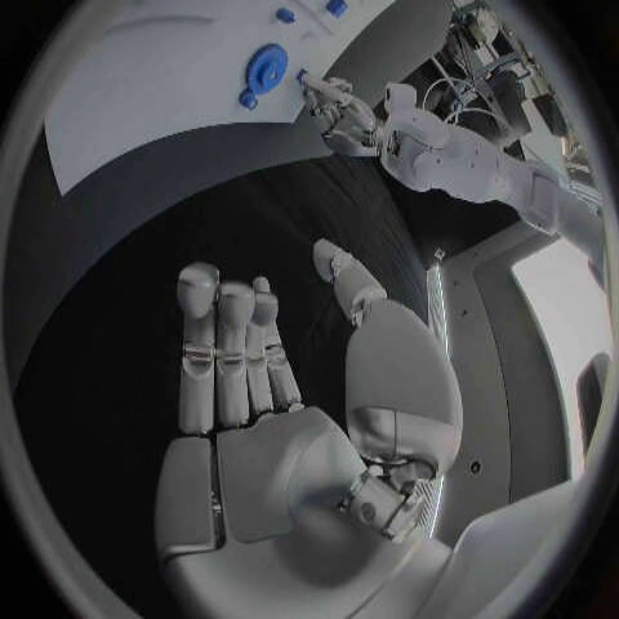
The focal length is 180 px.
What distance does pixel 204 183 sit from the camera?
9.58 inches

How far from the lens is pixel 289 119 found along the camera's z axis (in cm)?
26.6

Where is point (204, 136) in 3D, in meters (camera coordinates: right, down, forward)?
(-0.134, -0.185, 0.167)

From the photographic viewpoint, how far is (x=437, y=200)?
194.9cm

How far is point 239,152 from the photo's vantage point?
252 millimetres

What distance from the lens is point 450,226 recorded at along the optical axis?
2.04 meters

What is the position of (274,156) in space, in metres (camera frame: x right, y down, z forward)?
(-0.072, -0.291, 0.355)

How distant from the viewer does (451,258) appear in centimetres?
226.1

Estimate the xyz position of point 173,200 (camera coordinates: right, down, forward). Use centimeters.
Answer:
(-20.5, -13.5, 20.7)

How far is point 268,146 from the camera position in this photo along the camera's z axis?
0.993 ft

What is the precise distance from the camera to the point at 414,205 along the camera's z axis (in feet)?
7.08

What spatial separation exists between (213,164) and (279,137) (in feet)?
0.52

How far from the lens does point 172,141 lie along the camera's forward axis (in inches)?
5.24
